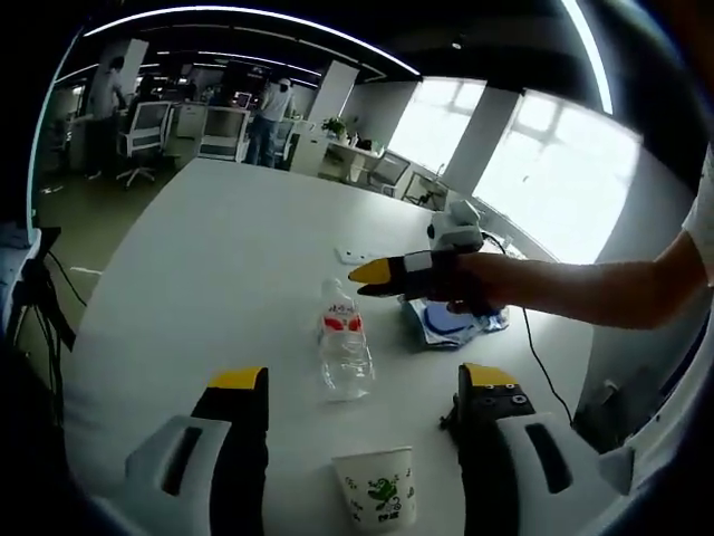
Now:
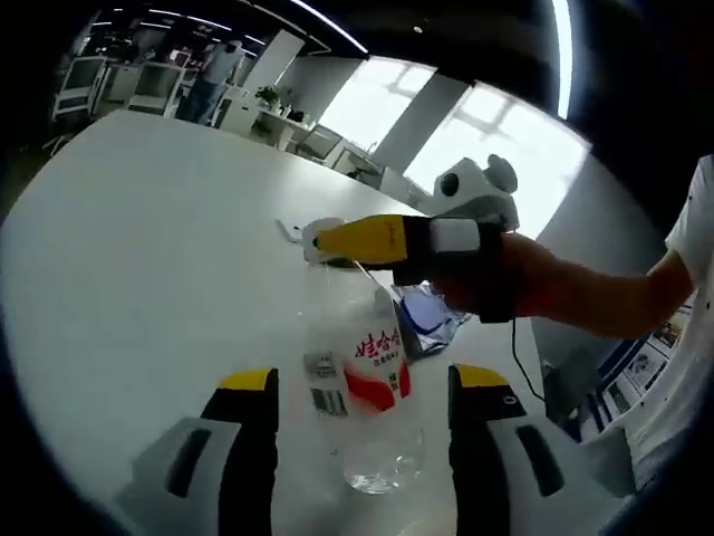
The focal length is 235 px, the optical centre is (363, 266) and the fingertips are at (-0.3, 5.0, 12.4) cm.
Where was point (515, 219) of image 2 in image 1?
[475, 243]
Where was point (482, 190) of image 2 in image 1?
[443, 231]
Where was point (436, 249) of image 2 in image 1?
[407, 271]
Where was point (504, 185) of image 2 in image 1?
[468, 221]
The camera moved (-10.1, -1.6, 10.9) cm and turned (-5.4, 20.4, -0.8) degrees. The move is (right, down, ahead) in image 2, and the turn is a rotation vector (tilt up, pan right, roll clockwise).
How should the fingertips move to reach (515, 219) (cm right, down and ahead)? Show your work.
In image 1: (475, 243)
Lens distortion: too large to triangulate
Estimated depth ≈ 18.0 cm
Right of the camera ≈ 14.0 cm
Down from the camera ≈ -4.3 cm
From the fingertips = (right, down, depth) − fingertips = (14.0, -4.3, 18.0) − (-0.3, 5.0, 12.4) = (14.3, -9.3, 5.6) cm
Is that point where the fingertips would close? no
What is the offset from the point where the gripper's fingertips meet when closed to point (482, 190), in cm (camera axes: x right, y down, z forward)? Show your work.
In image 1: (443, 231)
Lens distortion: too large to triangulate
Estimated depth ≈ 17.1 cm
Right of the camera ≈ 9.9 cm
Down from the camera ≈ -6.3 cm
From the fingertips = (right, down, depth) − fingertips = (9.9, -6.3, 17.1) − (-0.3, 5.0, 12.4) = (10.2, -11.3, 4.7) cm
Is that point where the fingertips would close? no
